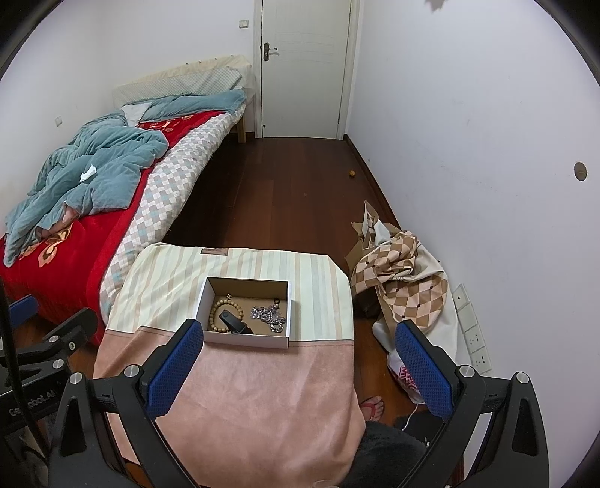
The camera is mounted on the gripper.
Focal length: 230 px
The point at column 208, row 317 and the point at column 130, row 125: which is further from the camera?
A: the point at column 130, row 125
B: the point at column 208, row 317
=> A
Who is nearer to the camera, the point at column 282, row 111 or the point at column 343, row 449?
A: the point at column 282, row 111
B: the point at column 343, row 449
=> B
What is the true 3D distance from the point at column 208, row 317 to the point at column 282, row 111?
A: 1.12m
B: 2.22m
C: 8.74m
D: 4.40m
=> B
